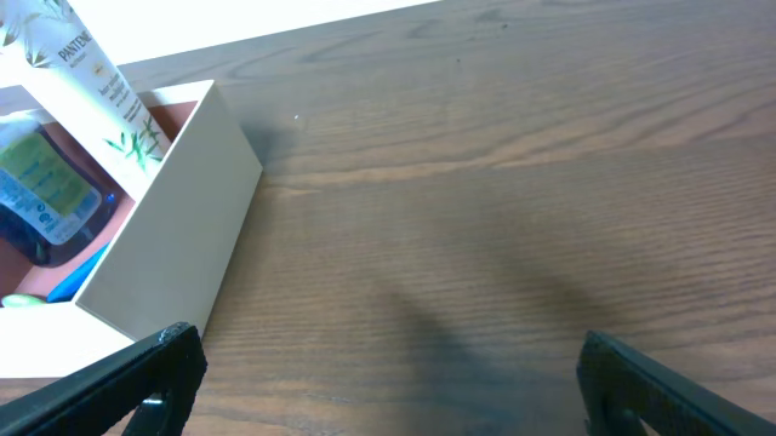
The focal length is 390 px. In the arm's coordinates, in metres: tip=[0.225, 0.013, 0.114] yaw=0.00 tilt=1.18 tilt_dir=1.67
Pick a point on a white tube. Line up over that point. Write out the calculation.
White tube: at (52, 53)
Going straight down, the gripper lands: below the picture
Error right in the picture ≈ -0.193 m
Error up in the picture ≈ 0.183 m
Picture right, in the arm's axes = (cos(yaw), sin(yaw)) = (cos(0.00), sin(0.00)) = (1.000, 0.000)
Picture up, in the arm's axes = (-sin(yaw), cos(yaw)) = (0.000, 1.000)
Move = error right × picture right + error up × picture up = -0.193 × (1.000, 0.000) + 0.183 × (0.000, 1.000) = (-0.193, 0.183) m
Goal = tip + move = (0.225, 0.013) + (-0.193, 0.183) = (0.032, 0.196) m
Distance to move = √((-0.193)² + 0.183²) = 0.266 m
Lined up already (within 0.02 m)? 0.266 ≥ 0.02, so no
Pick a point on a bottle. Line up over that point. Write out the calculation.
Bottle: at (57, 206)
Going straight down, the gripper lands: below the picture
Error right in the picture ≈ -0.285 m
Error up in the picture ≈ 0.174 m
Picture right, in the arm's axes = (cos(yaw), sin(yaw)) = (cos(0.00), sin(0.00)) = (1.000, 0.000)
Picture up, in the arm's axes = (-sin(yaw), cos(yaw)) = (0.000, 1.000)
Move = error right × picture right + error up × picture up = -0.285 × (1.000, 0.000) + 0.174 × (0.000, 1.000) = (-0.285, 0.174) m
Goal = tip + move = (0.225, 0.013) + (-0.285, 0.174) = (-0.060, 0.187) m
Distance to move = √((-0.285)² + 0.174²) = 0.334 m
Lined up already (within 0.02 m)? 0.334 ≥ 0.02, so no
